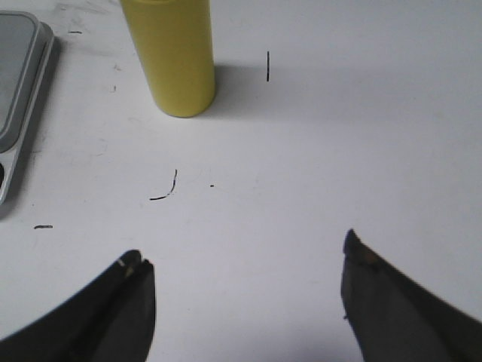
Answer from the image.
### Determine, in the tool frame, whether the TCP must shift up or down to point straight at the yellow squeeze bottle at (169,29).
up

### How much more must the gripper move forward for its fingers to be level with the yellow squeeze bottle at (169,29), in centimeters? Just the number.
18.0

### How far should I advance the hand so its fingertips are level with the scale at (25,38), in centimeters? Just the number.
27.3

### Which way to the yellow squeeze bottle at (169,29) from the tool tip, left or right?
left

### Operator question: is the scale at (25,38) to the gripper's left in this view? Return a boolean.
true

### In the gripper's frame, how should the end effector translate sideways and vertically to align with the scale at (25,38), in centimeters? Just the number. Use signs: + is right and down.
[-20.5, -6.6]

